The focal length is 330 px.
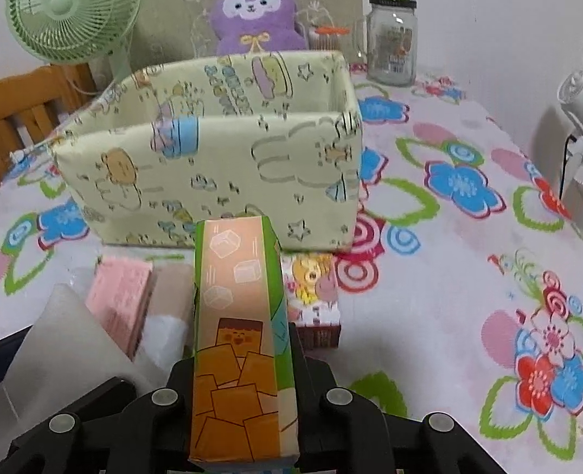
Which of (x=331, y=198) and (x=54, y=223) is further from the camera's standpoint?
(x=54, y=223)

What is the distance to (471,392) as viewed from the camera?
0.145 meters

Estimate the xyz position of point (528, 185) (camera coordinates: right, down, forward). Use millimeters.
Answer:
(243, -54, 274)

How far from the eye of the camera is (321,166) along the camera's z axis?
170 mm

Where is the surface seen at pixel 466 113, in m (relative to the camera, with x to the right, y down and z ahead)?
(0.242, -0.167, 0.389)

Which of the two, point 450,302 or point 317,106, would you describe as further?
point 317,106

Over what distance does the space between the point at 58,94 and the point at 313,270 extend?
2.315 feet

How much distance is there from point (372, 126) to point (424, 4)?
356mm

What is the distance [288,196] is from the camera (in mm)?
185

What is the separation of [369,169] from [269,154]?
0.149 meters

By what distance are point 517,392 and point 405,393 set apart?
0.070 metres

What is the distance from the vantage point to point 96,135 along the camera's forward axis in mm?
162

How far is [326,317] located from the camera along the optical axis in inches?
6.27

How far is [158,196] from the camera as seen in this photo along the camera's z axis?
0.613 ft

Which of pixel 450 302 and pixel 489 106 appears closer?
pixel 450 302

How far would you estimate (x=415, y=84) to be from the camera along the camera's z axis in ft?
1.525

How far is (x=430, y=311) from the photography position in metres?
0.184
